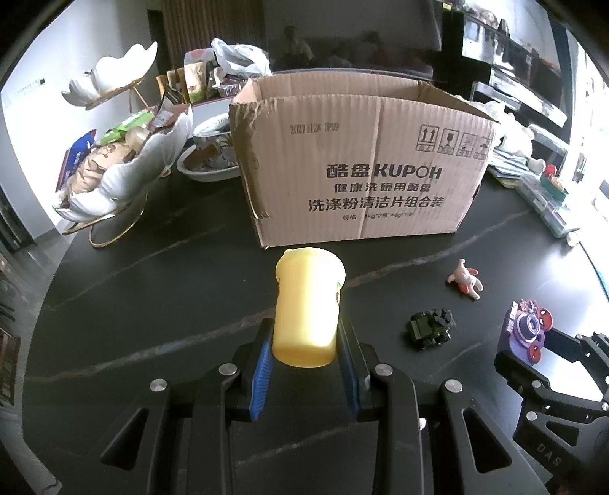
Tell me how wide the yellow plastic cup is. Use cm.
3.1
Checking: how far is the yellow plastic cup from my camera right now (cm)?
11.8
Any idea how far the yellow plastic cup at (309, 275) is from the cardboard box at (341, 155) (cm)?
9.9
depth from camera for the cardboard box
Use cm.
16.0
